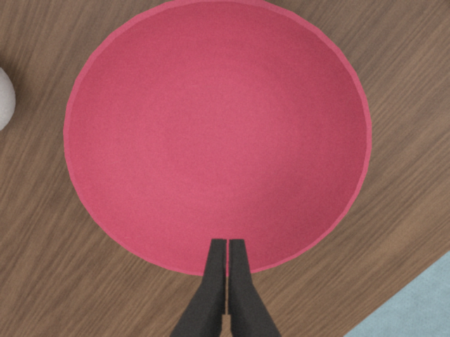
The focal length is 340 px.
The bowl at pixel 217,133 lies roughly 13 centimeters from the fingertips.
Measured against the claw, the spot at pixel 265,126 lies right.
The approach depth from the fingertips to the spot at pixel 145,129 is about 13 centimeters.
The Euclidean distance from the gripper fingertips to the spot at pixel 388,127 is 18 centimeters.
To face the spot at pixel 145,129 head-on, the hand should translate 6 centimeters to the left and 1 centimeter up.
